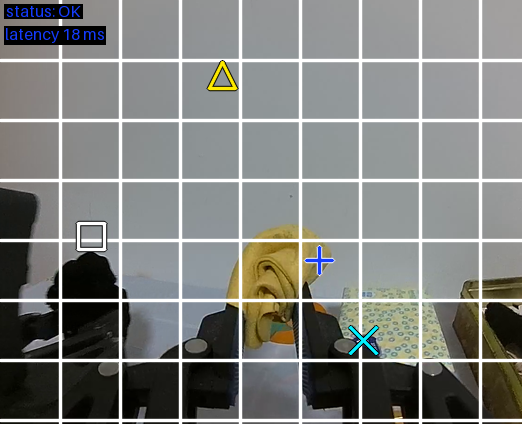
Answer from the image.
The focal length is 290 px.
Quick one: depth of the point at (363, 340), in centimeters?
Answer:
About 19.5 centimeters.
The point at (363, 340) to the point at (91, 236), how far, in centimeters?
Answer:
About 50.0 centimeters.
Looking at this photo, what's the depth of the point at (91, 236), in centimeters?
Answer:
About 48.1 centimeters.
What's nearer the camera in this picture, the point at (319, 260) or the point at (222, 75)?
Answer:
The point at (319, 260).
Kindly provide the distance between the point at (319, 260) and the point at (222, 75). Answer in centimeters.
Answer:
About 30.1 centimeters.
